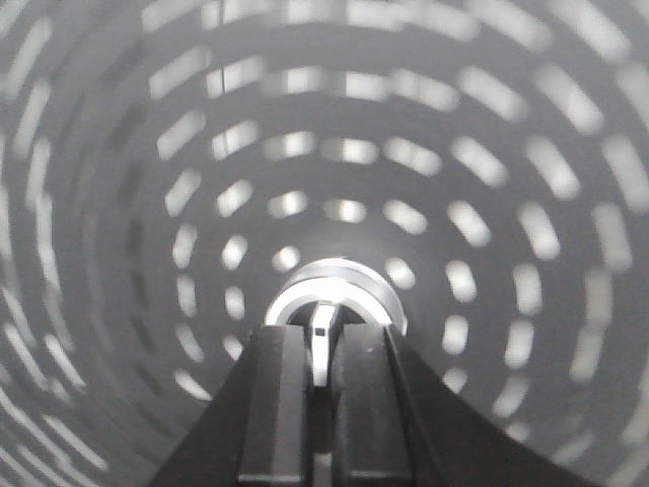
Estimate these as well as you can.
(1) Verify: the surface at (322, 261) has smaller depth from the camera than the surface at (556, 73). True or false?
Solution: False.
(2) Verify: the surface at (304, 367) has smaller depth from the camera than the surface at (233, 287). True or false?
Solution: True.
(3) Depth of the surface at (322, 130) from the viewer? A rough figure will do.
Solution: 5 inches.
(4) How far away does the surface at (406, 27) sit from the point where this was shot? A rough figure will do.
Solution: 4 inches.
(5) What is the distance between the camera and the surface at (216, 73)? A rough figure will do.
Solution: 5 inches.
